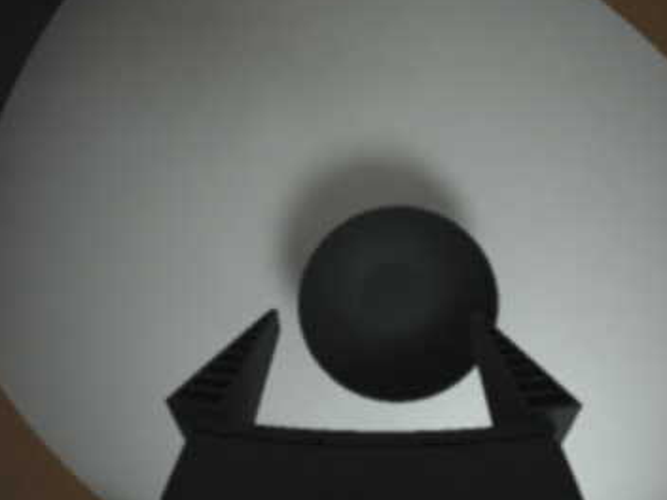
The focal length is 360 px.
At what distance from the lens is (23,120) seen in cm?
42.8

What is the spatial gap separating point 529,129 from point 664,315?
287mm

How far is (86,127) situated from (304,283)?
1.278 feet

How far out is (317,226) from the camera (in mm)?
359

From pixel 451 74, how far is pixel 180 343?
1.385 feet

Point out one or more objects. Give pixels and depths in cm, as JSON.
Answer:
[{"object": "bowl", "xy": [395, 303], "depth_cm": 34.7}]

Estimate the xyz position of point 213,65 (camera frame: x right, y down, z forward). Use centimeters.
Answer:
(-14.5, -21.4, 37.1)

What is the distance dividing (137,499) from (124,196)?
460mm

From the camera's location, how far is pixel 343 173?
1.158 ft

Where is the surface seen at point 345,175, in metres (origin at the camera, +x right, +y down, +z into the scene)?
(0.011, -0.074, 0.353)

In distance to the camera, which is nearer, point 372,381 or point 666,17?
point 372,381

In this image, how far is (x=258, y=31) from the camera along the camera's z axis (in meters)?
0.36

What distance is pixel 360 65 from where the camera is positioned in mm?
346

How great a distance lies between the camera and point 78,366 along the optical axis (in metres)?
0.42

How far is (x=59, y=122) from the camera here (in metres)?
0.41

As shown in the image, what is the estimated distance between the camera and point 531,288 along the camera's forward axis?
329 mm

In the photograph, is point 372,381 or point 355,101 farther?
point 355,101
